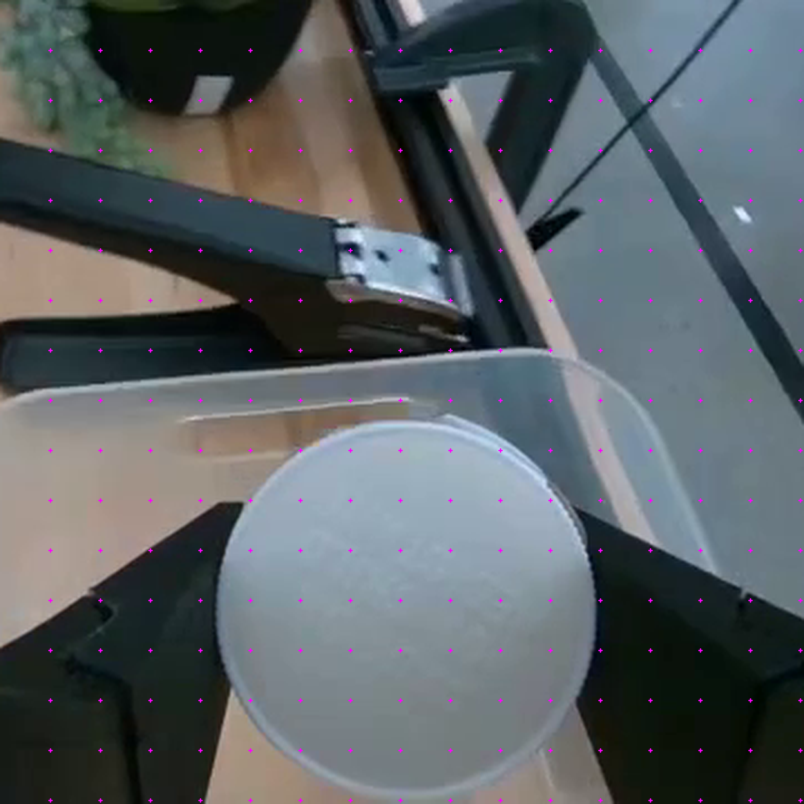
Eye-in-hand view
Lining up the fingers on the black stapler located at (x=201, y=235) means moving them 0.04 metres to the left and 0.03 metres up.
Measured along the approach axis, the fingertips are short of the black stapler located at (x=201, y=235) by 0.08 metres.
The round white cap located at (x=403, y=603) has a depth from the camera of 0.08 metres.
